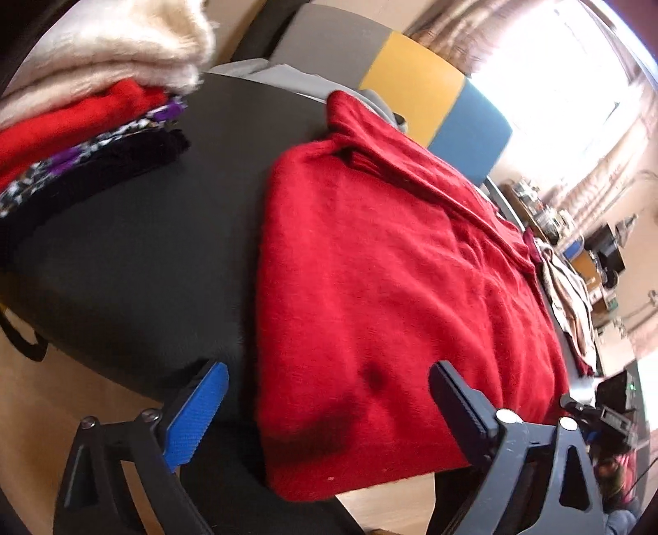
The spot at [325, 232]: more than 7.1 cm from the lens or not? Yep.
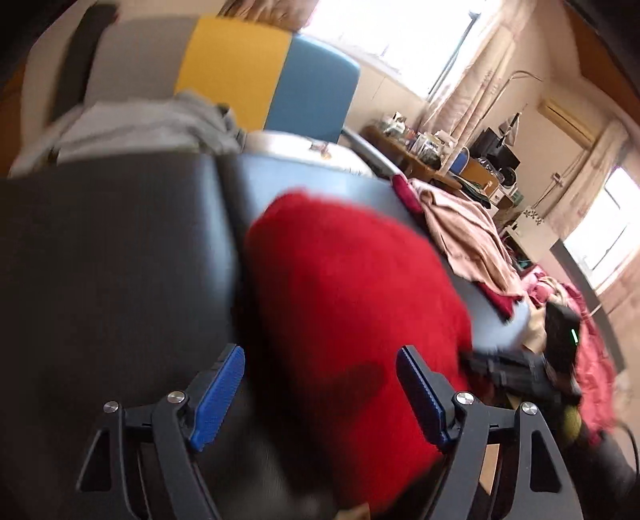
The spot at [460, 210]: more than 80 cm from the lens or not? Nope.
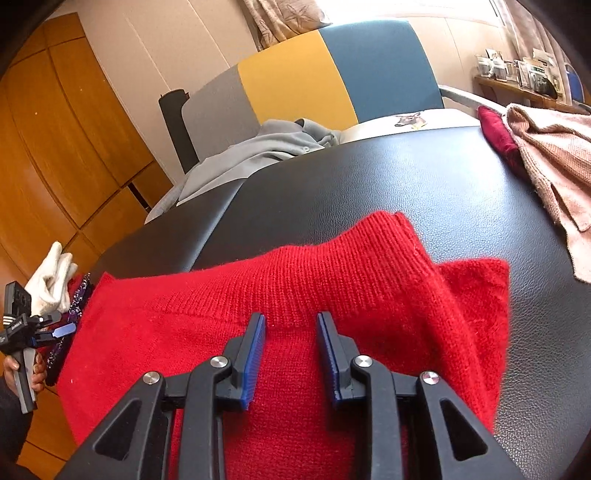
The spot at [294, 121]: more than 49 cm from the lens or not? Yep.
